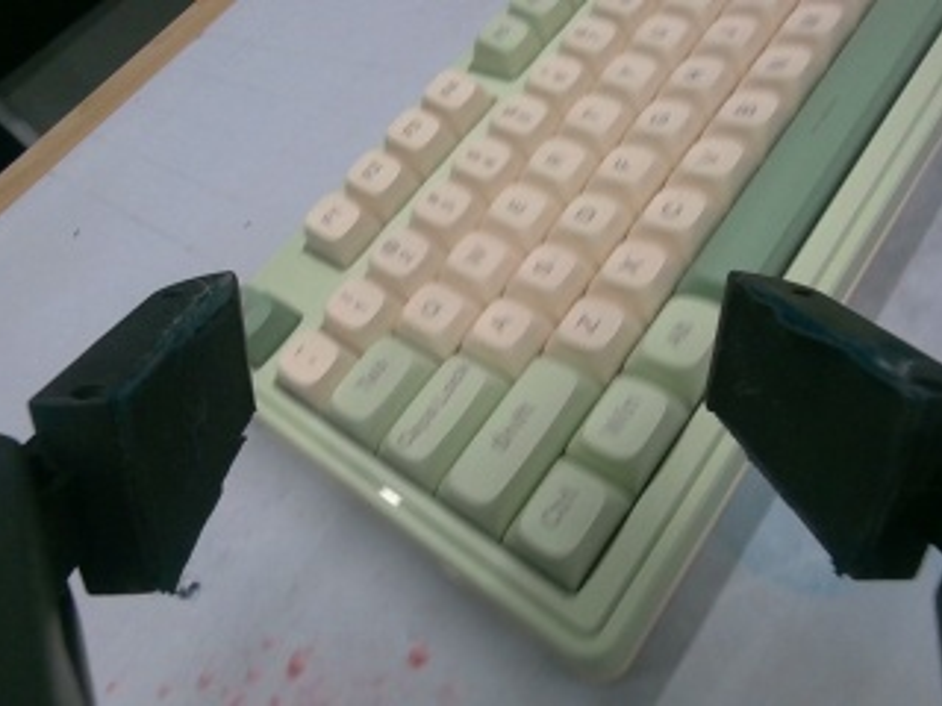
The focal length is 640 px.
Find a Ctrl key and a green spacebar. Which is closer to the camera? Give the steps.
Ctrl key: at (575, 510), depth ≈ 12.7 cm
Green spacebar: at (766, 227), depth ≈ 14.8 cm
Compare the depths: 12.7 < 14.8
Answer: Ctrl key
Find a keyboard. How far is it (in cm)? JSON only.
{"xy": [652, 145], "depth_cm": 17.1}
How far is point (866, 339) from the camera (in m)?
0.078
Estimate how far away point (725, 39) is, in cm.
18.2
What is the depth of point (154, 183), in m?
0.306
